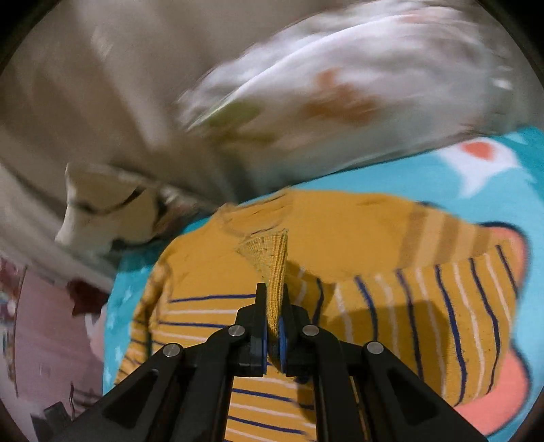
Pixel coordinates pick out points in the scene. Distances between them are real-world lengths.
The distance separating pixel (213, 88) and pixel (342, 125) is roughly 14.8 cm.
In this image, the depth of pixel (240, 290) is roughly 24.5 cm.
Measured from the camera, pixel (241, 297) is 23.9 cm away.
In the depth comparison of pixel (342, 125) and pixel (330, 352), the closer one is pixel (330, 352).
Pixel (136, 148) and pixel (240, 290) are 28.0 cm apart.
The range from the camera to pixel (213, 88) is 18.2 cm.
